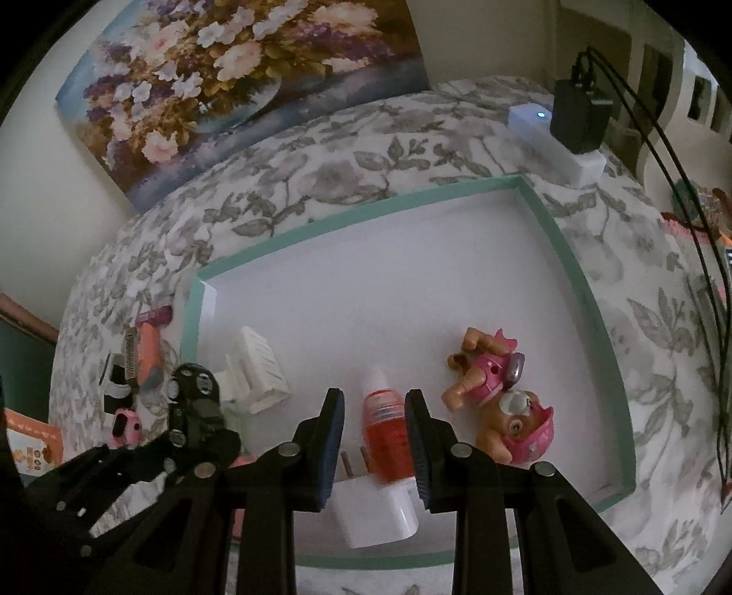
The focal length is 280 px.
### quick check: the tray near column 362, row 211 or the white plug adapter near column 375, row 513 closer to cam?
white plug adapter

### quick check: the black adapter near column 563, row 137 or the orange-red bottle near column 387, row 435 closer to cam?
orange-red bottle

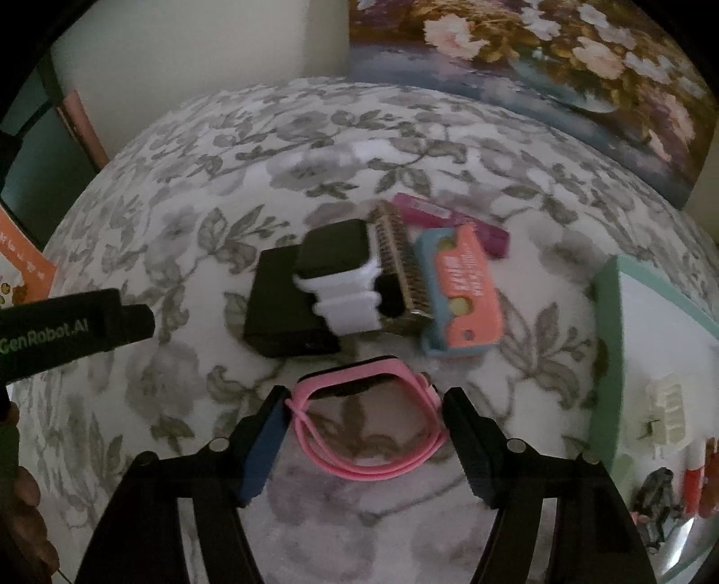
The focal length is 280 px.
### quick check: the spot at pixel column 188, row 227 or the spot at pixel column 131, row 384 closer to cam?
spot at pixel column 131, row 384

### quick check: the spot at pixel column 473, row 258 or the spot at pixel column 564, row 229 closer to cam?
spot at pixel column 473, row 258

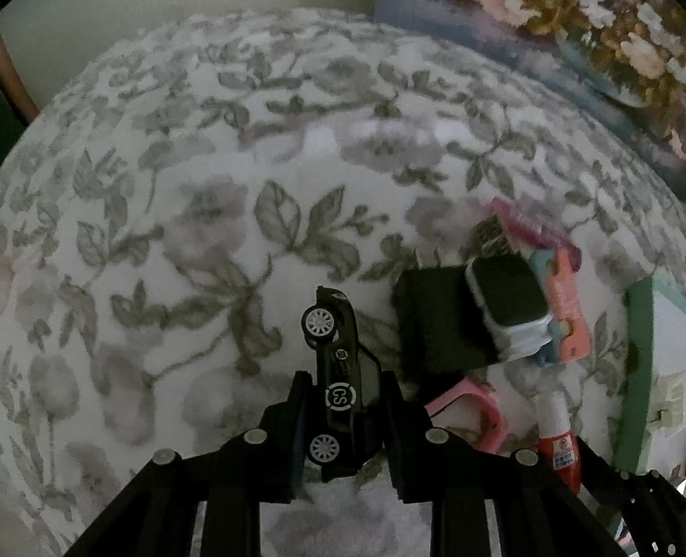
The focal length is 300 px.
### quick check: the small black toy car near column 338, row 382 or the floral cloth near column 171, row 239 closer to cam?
small black toy car

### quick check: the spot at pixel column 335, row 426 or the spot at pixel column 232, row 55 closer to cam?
spot at pixel column 335, row 426

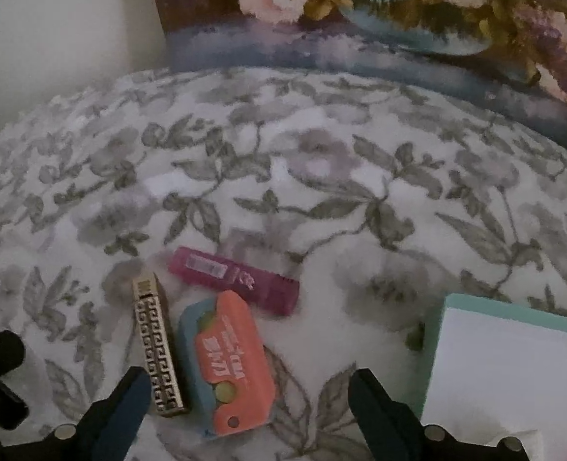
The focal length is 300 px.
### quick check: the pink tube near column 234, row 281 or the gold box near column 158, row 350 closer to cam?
gold box

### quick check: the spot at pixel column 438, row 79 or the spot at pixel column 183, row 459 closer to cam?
spot at pixel column 183, row 459

